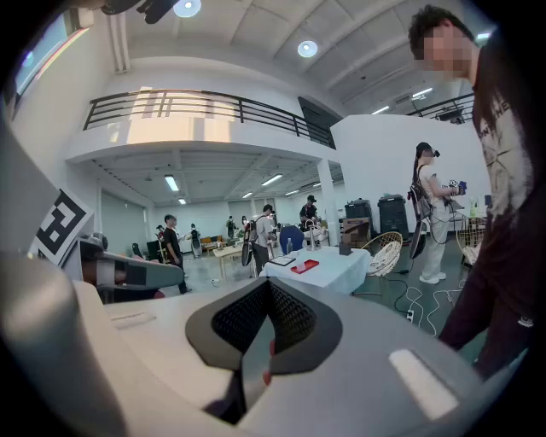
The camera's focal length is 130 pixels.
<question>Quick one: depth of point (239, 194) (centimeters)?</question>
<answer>527.9 cm.</answer>
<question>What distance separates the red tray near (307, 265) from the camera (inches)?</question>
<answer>34.2 in.</answer>
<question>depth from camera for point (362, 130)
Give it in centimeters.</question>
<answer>265.3 cm.</answer>
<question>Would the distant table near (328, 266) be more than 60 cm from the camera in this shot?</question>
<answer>Yes.</answer>
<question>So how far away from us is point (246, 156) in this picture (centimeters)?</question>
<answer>295.8 cm.</answer>
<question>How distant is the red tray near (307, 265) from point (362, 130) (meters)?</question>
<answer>3.843 m.</answer>
